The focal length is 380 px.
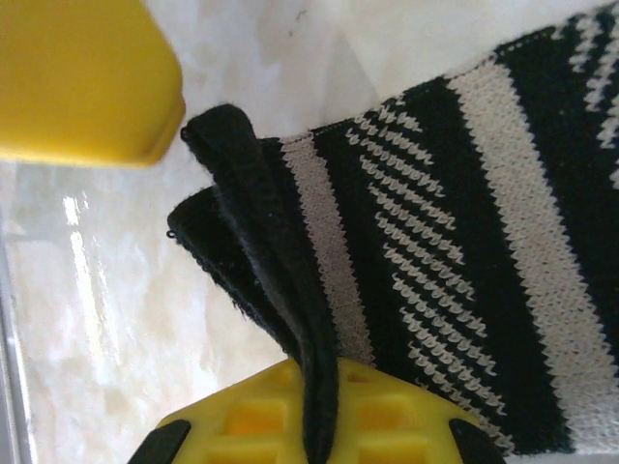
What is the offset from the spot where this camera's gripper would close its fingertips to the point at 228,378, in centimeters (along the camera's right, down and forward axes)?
(-2.7, 1.1, 3.0)

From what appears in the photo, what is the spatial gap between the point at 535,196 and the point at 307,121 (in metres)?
0.065

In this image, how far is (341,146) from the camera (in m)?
0.098

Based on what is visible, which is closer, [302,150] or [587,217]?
[587,217]

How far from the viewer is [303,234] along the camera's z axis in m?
0.102

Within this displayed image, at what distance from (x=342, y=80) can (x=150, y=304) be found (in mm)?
105

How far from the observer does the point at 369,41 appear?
10.6 cm

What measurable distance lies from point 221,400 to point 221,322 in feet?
0.189

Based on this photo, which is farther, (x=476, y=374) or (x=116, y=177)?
(x=116, y=177)

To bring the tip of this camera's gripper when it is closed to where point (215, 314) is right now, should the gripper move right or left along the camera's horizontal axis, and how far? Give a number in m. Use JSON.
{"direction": "left", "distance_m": 0.032}

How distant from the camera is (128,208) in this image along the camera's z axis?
6.03 inches

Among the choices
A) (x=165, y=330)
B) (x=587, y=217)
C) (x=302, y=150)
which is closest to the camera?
(x=587, y=217)

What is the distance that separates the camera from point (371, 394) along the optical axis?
72mm

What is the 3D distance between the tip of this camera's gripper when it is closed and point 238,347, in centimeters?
3.7

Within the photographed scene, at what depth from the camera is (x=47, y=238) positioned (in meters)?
0.181

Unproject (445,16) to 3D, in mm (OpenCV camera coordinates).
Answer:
(35, -56, 96)

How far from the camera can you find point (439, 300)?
0.085 m

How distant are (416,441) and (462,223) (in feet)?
0.150

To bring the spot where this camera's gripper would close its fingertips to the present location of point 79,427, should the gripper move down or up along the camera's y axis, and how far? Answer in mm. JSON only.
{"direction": "down", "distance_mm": 47}

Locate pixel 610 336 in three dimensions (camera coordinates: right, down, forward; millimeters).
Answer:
(57, 19, 71)

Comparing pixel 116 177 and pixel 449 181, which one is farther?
pixel 116 177

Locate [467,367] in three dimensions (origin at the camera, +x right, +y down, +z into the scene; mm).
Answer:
(34, 28, 82)

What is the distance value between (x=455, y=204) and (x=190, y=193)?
0.092 metres

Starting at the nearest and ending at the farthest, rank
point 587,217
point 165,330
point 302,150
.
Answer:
point 587,217
point 302,150
point 165,330

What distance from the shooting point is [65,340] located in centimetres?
17.0

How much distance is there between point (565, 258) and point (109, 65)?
3.25 inches

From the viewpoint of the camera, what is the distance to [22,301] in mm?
190
